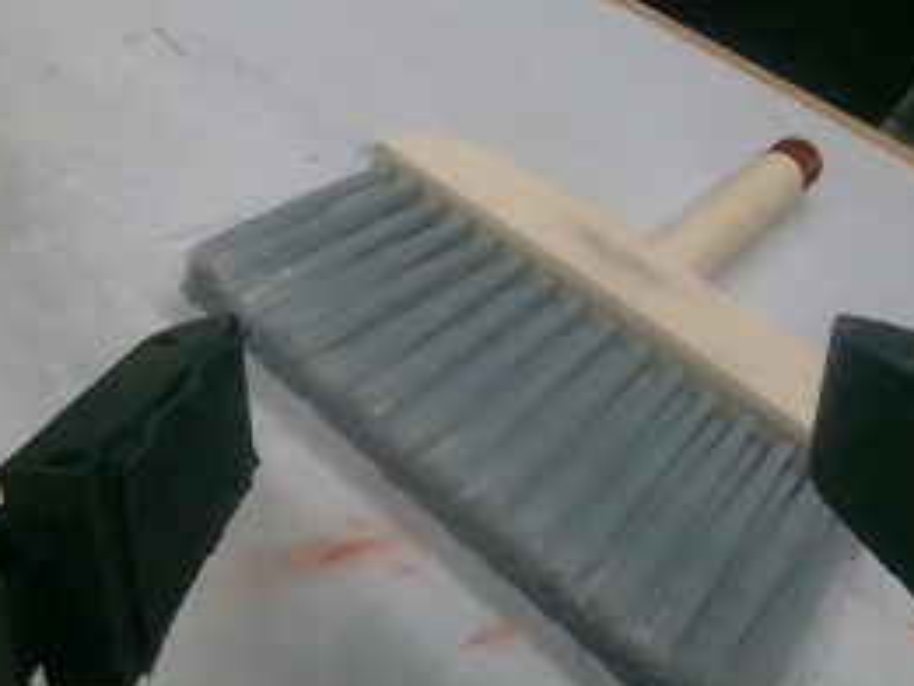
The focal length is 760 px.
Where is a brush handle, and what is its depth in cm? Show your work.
Pixel: (712, 232)
Opposite edges: (724, 184), (762, 231)
Span in the image = sqrt((762 - 724)^2 + (231 - 184)^2) = 60 px
Real span ≈ 2.0 cm
Depth = focal length * real span / span in the image = 760 * 2.0 / 60 = 25.3 cm
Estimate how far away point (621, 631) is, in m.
0.133
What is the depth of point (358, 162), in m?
0.244
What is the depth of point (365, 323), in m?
0.169
